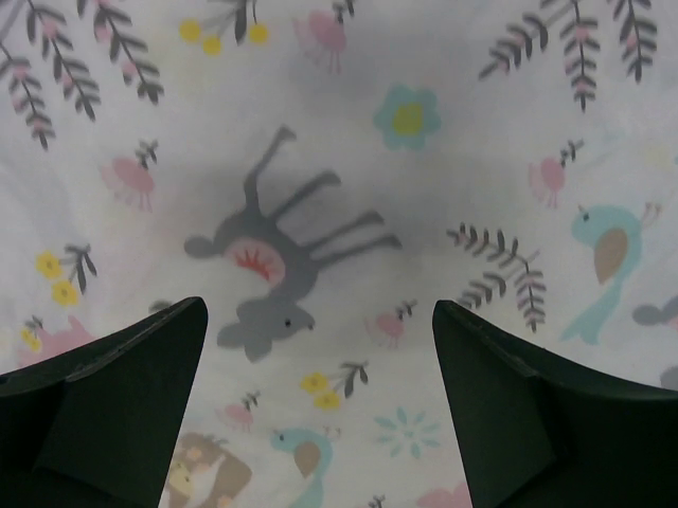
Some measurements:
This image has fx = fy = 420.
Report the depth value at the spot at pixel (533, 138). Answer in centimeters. about 17.2 centimeters
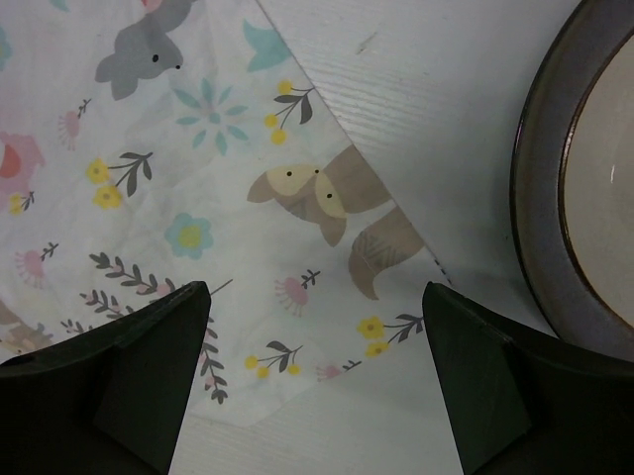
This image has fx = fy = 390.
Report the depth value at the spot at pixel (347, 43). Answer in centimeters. about 18.9 centimeters
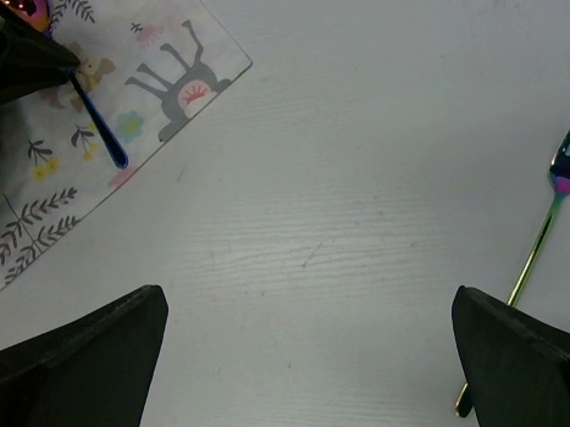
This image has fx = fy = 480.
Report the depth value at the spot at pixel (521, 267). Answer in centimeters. about 29.0 centimeters
